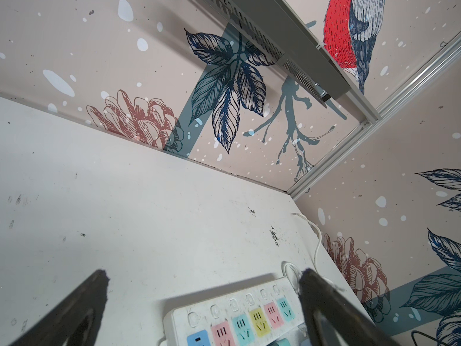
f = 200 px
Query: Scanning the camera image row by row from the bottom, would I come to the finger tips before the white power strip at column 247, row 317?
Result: no
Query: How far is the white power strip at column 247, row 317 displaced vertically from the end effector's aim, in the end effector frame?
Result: 10.4 in down
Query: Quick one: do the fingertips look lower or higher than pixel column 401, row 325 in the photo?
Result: higher
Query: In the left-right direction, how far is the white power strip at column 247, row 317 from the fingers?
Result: 3.0 in to the right
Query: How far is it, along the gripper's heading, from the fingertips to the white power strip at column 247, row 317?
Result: 4.8 in
